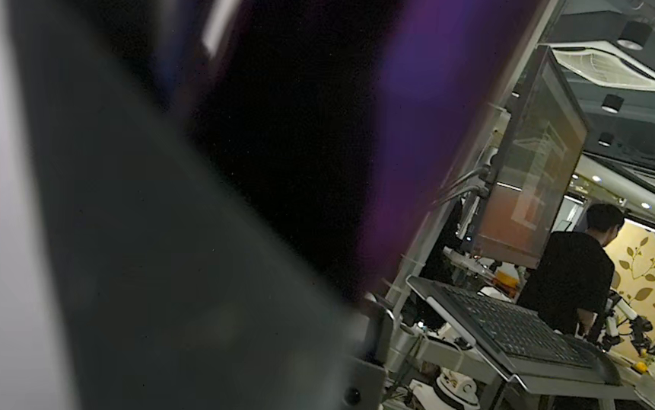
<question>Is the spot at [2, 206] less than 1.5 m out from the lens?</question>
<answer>yes</answer>
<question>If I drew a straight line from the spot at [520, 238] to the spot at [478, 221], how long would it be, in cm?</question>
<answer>around 17.1 cm</answer>
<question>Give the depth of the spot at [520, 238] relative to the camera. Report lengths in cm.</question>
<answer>around 75.6 cm</answer>
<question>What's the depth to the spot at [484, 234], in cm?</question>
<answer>around 63.4 cm</answer>
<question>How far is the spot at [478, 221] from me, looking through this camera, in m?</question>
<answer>around 0.612 m</answer>
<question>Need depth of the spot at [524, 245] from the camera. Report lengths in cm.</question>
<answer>around 77.5 cm</answer>
